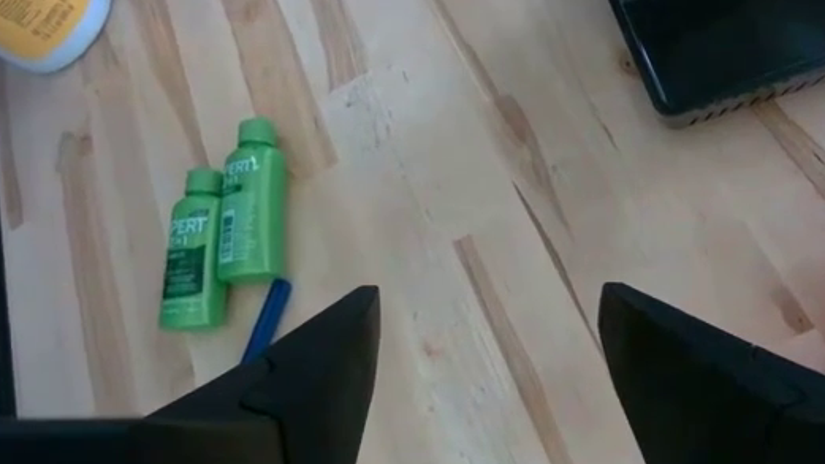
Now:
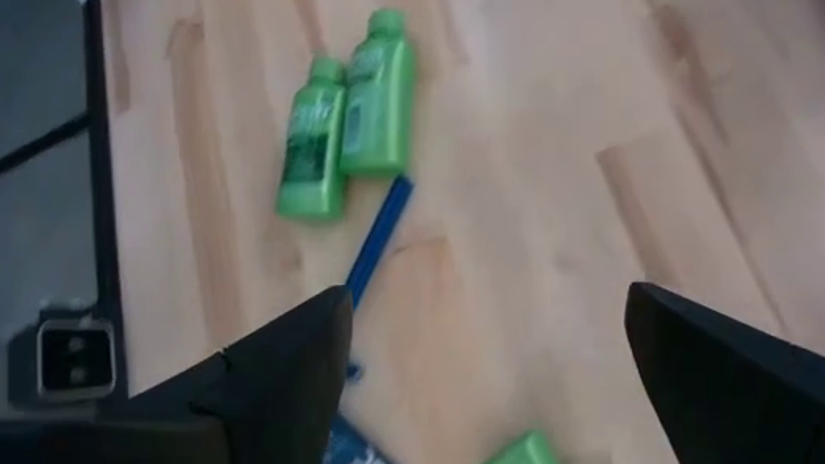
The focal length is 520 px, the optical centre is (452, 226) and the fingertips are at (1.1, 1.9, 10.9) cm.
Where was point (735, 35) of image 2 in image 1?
[566, 122]
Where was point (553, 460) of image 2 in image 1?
out of view
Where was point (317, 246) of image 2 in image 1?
[204, 349]
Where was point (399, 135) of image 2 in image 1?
[272, 241]
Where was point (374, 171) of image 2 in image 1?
[251, 277]
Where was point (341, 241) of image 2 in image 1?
[224, 345]
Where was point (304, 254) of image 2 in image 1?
[194, 360]
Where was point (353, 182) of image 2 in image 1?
[234, 288]
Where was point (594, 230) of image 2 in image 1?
[456, 317]
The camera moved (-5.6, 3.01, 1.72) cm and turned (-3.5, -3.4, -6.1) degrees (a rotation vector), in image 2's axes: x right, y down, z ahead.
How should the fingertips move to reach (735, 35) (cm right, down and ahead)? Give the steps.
Match in image 1: (566, 122)
Lens distortion: small
Without the rotation = (566, 122) rotated by (3.5, 3.4, 6.1) degrees = (613, 101)
Shift in x = 613 - 735 = -122 px
Pixels from centre = 613 - 452 = 161 px
Depth = (focal length * move right - pixels from centre * move ahead) / shift = (520 * (-5.6) - 161 * 1.72) / (-122) = (-2912 - 276.92) / (-122) = -3188.92 / (-122) = 26.1 cm
Right of the camera ~ 14.4 cm
Down from the camera ~ -9.7 cm
Offset = (right, down, depth) - fingertips = (14.4, -9.7, 26.1) - (1.1, 1.9, 10.9) = (13.3, -11.6, 15.2) cm
Between the fingers? no
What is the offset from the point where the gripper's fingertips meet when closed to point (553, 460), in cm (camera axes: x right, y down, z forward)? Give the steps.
Match in image 1: out of view, so can't triangulate
Estimated depth ~ 22.3 cm
Right of the camera = (x - centre x) * depth / focal length = (553 - 452) * 22.3 / 520 = 4.3 cm
Down from the camera = (y - centre y) * depth / focal length = (460 - 226) * 22.3 / 520 = 10.0 cm
Offset = (right, down, depth) - fingertips = (4.3, 10.0, 22.3) - (1.1, 1.9, 10.9) = (3.2, 8.1, 11.4) cm
Between the fingers? no
